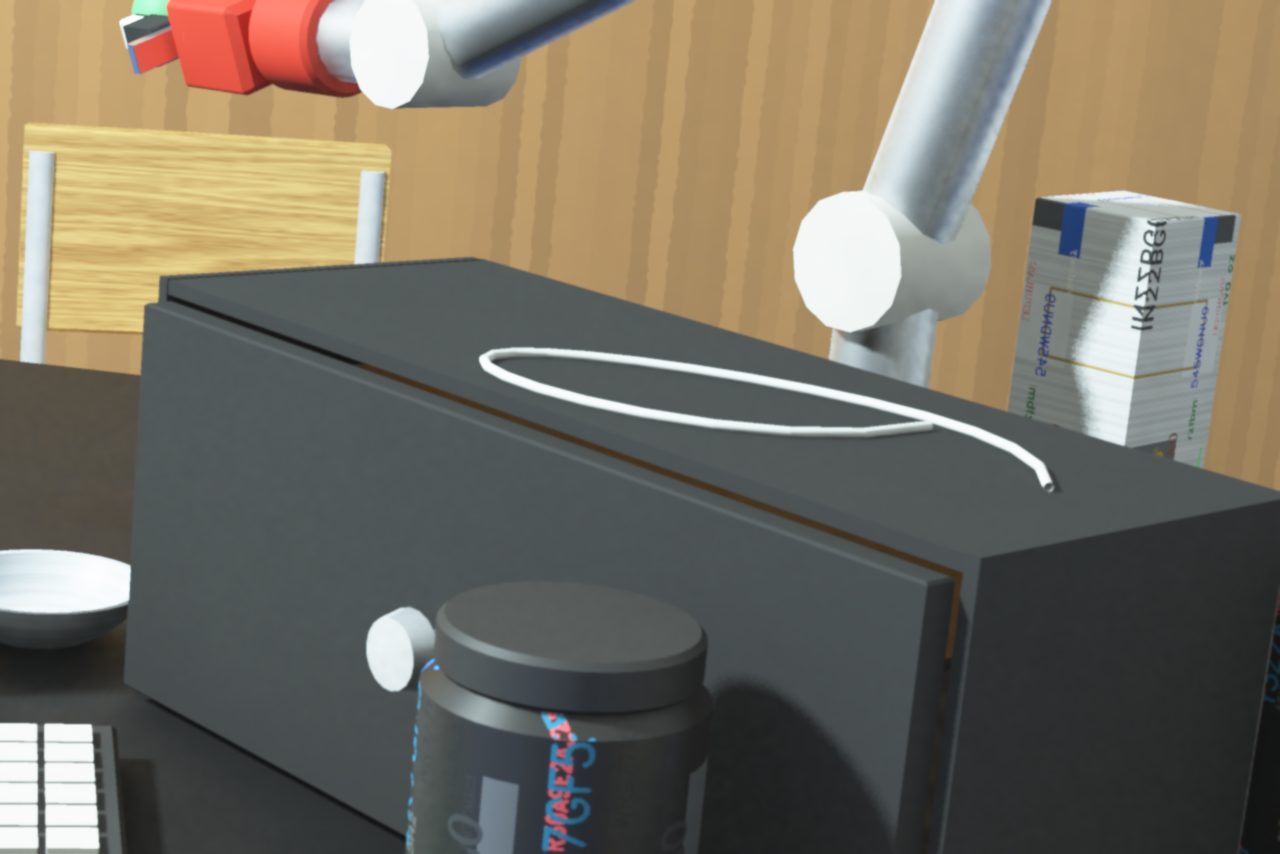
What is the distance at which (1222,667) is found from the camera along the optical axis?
825 mm

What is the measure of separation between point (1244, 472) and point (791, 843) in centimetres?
392.8

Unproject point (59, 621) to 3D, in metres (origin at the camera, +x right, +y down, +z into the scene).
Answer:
(-0.230, 0.077, 1.052)

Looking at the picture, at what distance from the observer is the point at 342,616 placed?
0.918 meters

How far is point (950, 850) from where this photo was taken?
29.40 inches

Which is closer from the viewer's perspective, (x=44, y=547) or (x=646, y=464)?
(x=646, y=464)

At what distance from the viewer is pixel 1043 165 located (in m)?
4.338

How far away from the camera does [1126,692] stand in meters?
0.790

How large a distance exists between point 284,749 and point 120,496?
1.264 ft

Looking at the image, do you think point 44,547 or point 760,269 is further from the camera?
point 760,269

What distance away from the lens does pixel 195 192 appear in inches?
121.14

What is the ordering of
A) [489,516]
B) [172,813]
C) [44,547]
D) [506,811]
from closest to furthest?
1. [506,811]
2. [489,516]
3. [172,813]
4. [44,547]

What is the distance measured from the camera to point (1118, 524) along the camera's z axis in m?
0.775

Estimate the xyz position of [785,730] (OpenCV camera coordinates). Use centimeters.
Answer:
(4.2, 8.8, 76.8)

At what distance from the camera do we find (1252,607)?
829mm

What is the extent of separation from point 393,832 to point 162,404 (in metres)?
0.186

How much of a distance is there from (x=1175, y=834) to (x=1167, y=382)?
42.8cm
